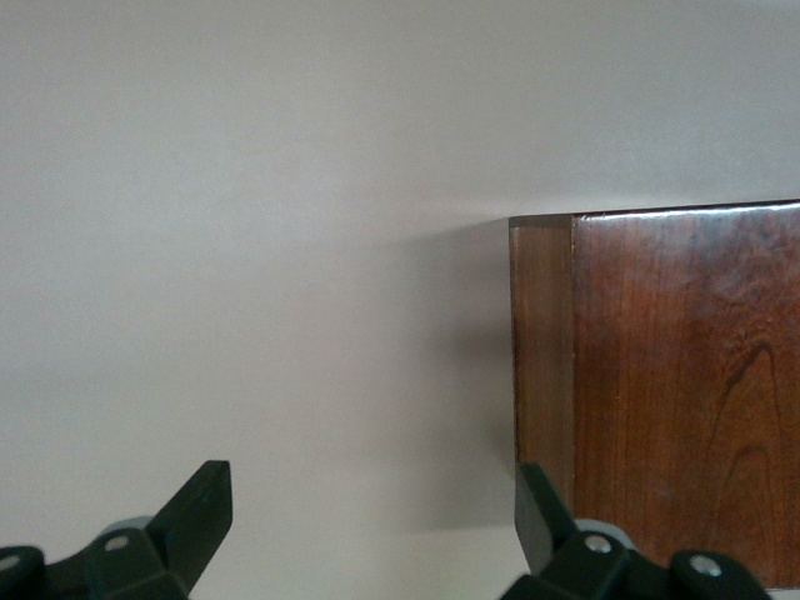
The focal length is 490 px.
The gripper's remaining advance to be level with the wooden box at (663, 375) is two hundred thirty-two millimetres.
In this image, the wooden box at (663, 375) sits on the gripper's right.
